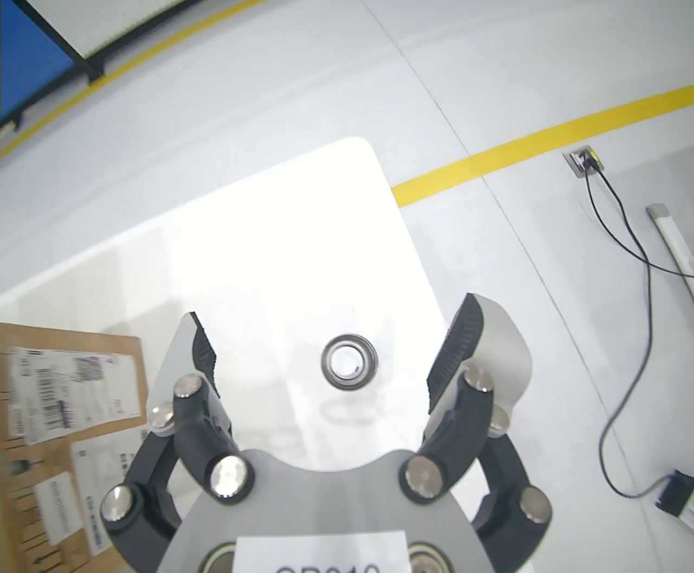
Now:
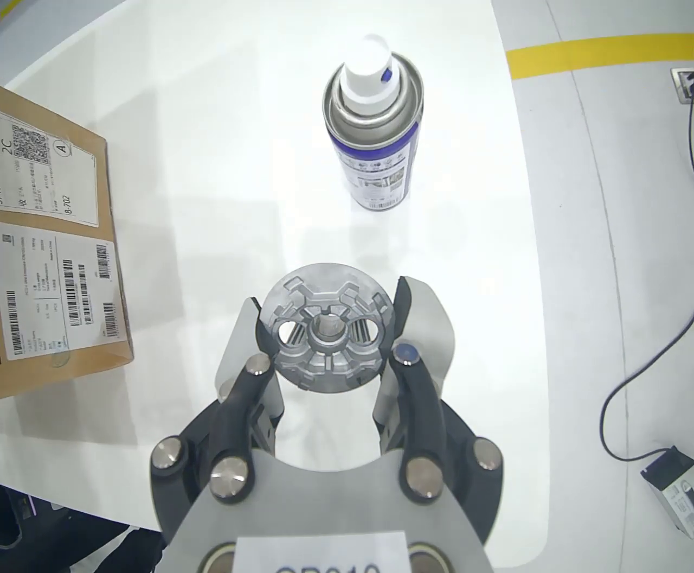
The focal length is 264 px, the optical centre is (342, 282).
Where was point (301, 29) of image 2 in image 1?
[288, 250]
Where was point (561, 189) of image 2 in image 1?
[499, 266]
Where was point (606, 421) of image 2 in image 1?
[607, 463]
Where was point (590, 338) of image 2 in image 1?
[566, 390]
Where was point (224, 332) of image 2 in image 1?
hidden
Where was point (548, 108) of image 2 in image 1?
[470, 205]
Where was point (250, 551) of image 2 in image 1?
on the gripper
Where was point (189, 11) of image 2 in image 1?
[201, 236]
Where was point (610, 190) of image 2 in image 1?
[538, 259]
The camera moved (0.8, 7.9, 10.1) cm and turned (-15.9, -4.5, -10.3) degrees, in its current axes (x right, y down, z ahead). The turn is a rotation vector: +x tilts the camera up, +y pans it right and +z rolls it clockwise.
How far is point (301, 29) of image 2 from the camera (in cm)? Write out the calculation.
Match in image 1: (288, 250)
Lens distortion: too large to triangulate
Estimated depth ≈ 21.2 cm
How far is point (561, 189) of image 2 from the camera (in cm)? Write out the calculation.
Match in image 1: (499, 266)
Lens distortion: too large to triangulate
Estimated depth ≈ 71.8 cm
